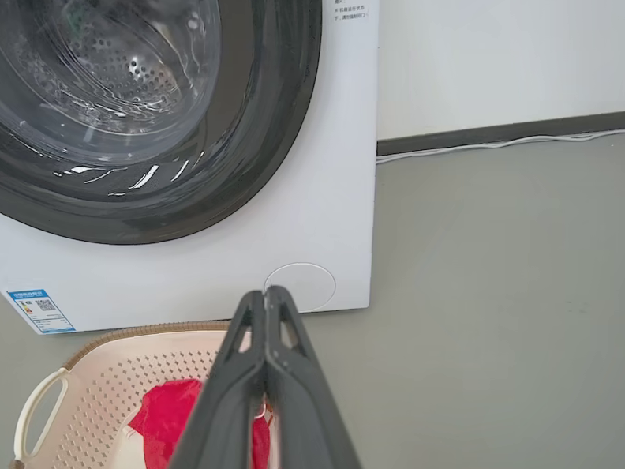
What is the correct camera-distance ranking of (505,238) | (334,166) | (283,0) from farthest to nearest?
(505,238)
(334,166)
(283,0)

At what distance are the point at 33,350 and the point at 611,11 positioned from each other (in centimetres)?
158.4

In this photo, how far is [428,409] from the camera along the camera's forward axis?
566 mm

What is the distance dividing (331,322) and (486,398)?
0.269 m

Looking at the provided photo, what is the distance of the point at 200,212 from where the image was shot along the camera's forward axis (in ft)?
1.703

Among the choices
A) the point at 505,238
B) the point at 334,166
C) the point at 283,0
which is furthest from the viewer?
the point at 505,238

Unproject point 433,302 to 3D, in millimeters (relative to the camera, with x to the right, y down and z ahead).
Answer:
(219, 125, 733)

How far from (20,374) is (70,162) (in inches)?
19.27

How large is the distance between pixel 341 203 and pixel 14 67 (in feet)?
1.503

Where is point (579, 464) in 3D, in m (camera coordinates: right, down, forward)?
(0.329, 0.284, 0.489)

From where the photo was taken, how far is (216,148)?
47.9 centimetres

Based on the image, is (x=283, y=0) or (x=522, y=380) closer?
(x=283, y=0)

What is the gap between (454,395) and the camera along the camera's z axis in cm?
57.9

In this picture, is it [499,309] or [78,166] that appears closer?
[78,166]

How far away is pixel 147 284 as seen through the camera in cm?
64.1

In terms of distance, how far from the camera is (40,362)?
0.691 metres

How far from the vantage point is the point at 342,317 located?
725 millimetres

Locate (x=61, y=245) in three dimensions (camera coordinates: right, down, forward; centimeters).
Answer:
(-39.7, 1.5, 57.0)

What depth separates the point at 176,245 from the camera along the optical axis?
0.593m

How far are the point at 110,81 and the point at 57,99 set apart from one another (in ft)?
0.244

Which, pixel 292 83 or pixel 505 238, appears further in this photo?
pixel 505 238

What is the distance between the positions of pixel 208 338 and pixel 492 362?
434 millimetres

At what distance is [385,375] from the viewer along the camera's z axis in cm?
61.9
